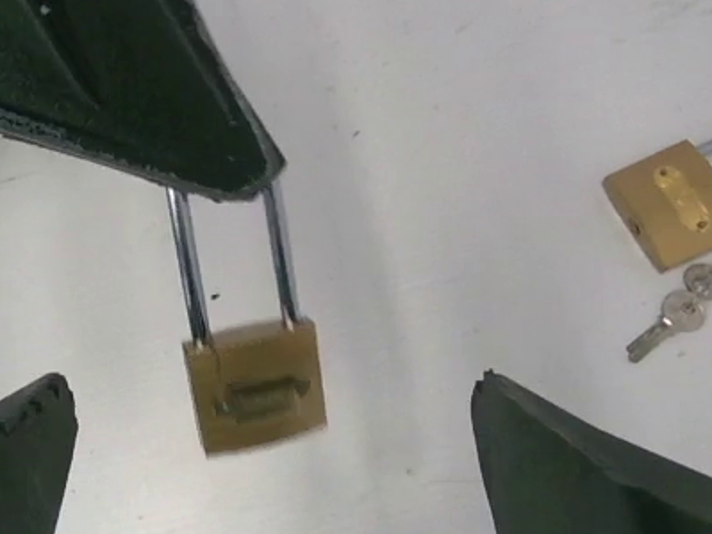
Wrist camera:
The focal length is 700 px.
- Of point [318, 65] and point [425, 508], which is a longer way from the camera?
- point [318, 65]
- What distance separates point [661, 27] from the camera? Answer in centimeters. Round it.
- ~41 cm
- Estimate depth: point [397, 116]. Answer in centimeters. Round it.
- ~42 cm
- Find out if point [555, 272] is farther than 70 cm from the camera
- nope
